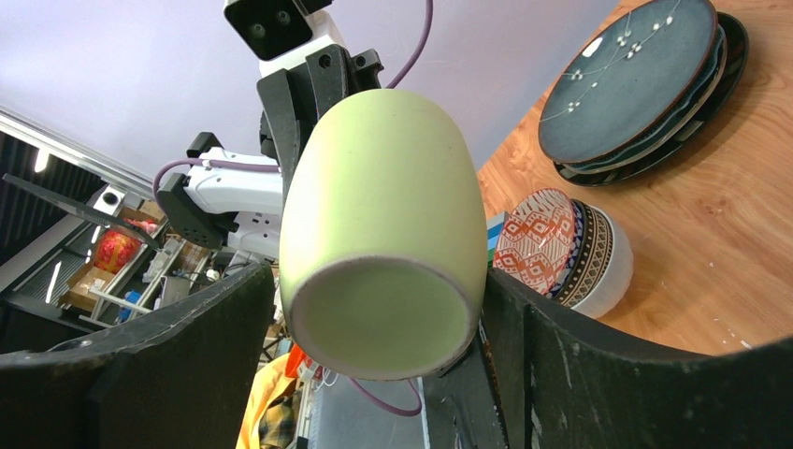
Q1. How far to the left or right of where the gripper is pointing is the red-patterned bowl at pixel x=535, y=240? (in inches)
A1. Right 6 inches

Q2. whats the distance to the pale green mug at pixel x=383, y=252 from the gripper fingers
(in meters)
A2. About 0.05 meters

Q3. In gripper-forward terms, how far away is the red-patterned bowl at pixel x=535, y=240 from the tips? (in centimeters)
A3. About 18 centimeters

